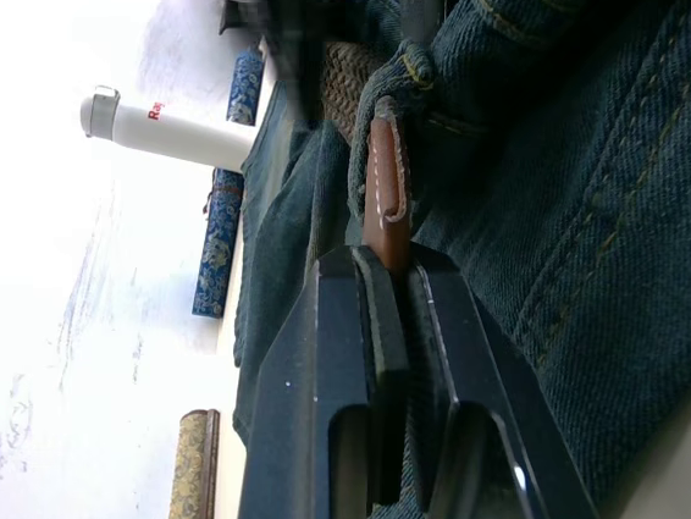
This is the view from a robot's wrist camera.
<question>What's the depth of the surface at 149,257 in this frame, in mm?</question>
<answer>About 706 mm</answer>
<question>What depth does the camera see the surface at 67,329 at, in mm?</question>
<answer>About 623 mm</answer>
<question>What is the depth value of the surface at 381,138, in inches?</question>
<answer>About 3.7 in</answer>
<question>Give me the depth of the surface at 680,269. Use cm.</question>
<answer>About 7.9 cm</answer>
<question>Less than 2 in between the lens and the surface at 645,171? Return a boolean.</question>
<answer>False</answer>
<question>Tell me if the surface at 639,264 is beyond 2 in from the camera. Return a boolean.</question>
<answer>True</answer>
